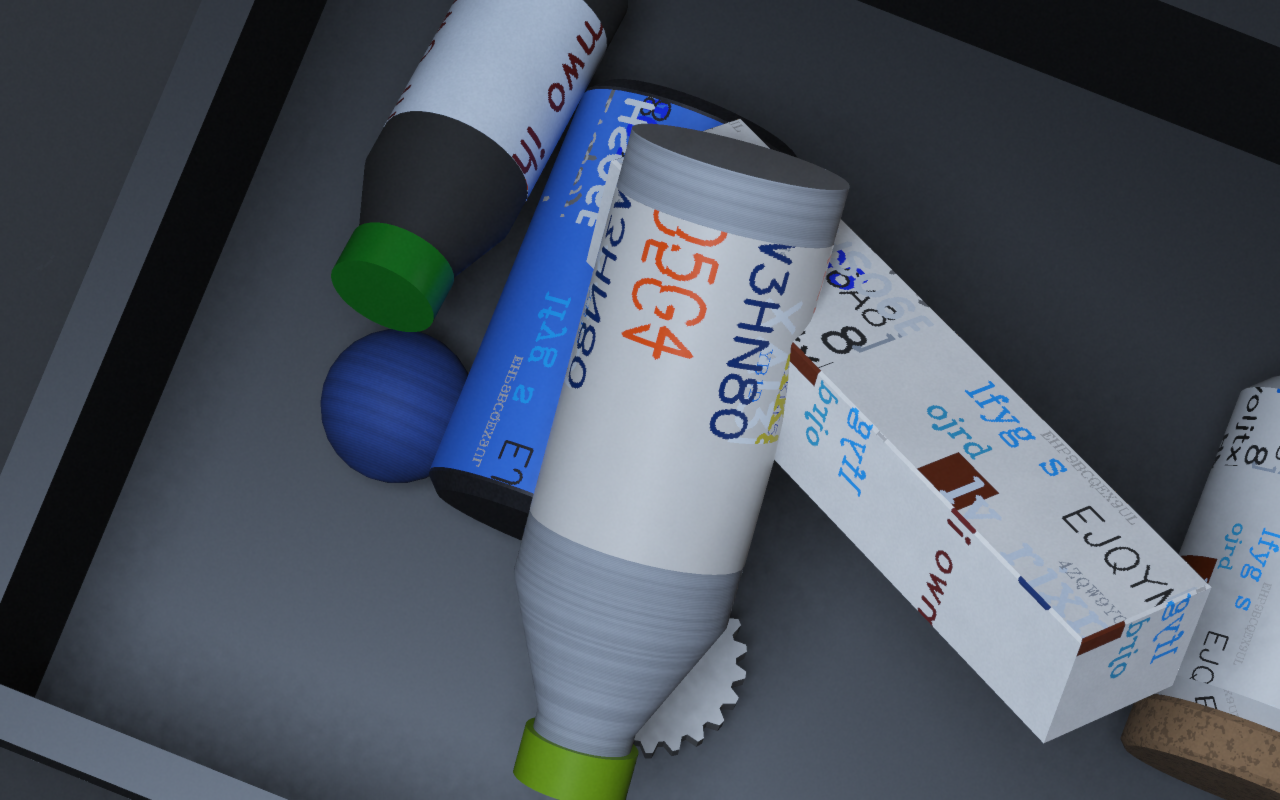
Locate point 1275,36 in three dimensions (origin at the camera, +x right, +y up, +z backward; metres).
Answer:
(0.165, 0.094, -1.141)

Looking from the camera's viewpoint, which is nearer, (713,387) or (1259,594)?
(713,387)

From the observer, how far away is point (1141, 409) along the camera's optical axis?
4.084 feet

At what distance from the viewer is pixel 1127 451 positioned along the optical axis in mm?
1243

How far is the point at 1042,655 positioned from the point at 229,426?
0.954ft

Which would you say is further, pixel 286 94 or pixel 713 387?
pixel 286 94

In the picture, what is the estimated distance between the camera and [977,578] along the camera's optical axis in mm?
1061

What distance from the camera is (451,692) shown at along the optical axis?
123.1cm

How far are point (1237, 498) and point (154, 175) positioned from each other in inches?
11.85

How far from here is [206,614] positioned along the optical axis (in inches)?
48.57

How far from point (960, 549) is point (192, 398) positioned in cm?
27.4

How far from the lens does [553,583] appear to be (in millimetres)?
1101

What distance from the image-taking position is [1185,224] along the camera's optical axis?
125.3 cm

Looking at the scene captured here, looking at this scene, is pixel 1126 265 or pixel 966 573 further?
pixel 1126 265

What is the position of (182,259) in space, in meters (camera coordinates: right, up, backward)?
(-0.123, 0.038, -1.187)

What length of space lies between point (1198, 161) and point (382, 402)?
0.246 m

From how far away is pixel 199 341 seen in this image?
1245 millimetres
